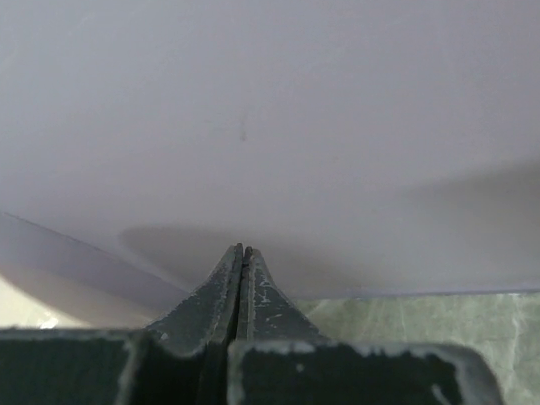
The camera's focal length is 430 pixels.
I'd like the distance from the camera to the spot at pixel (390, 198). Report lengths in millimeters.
228

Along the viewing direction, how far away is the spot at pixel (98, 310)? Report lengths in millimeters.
269

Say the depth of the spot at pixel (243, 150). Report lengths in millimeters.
217

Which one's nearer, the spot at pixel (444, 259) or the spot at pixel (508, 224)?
spot at pixel (508, 224)

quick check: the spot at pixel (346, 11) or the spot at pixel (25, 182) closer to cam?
spot at pixel (346, 11)

